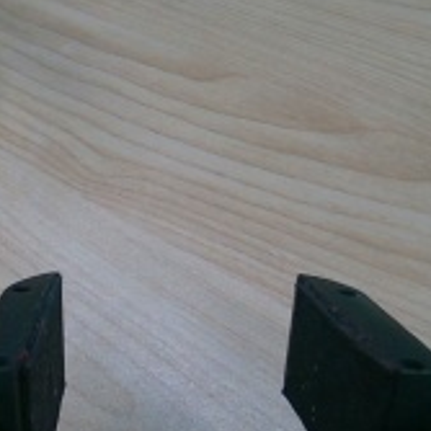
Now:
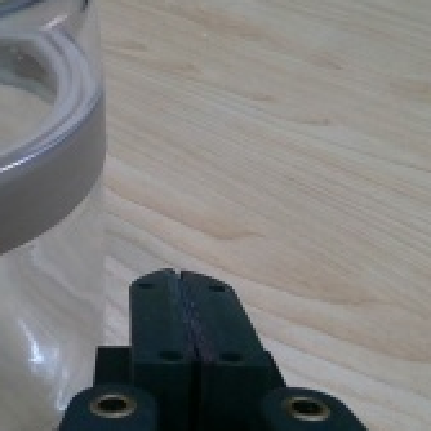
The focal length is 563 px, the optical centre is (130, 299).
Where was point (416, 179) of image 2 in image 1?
[407, 17]
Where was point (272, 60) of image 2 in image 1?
out of view
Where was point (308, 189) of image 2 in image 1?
[292, 31]
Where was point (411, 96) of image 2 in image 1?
out of view
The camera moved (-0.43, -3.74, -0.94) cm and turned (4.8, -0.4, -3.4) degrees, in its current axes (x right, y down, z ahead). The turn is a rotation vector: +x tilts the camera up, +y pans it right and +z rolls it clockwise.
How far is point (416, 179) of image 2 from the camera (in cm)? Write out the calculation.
Same point in image 1: (407, 17)
Lens distortion: small
Corrected for the turn = (407, 17) rotated by (-4.8, 0.4, 3.4) degrees = (416, 89)
Parallax in y = 89 − 179 = -90 px
Pixels from centre = 89 − 299 = -210 px
Depth = (focal length × move down − pixels from centre × move ahead) ÷ parallax = (563 × (-3.74) − (-210) × (-0.94)) ÷ (-90) = (-2105.62 − 197.4) ÷ (-90) = -2303.02 ÷ (-90) = 25.6 cm
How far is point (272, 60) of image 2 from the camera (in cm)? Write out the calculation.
Same point in image 1: out of view, so can't triangulate
Estimated depth ≈ 31.8 cm
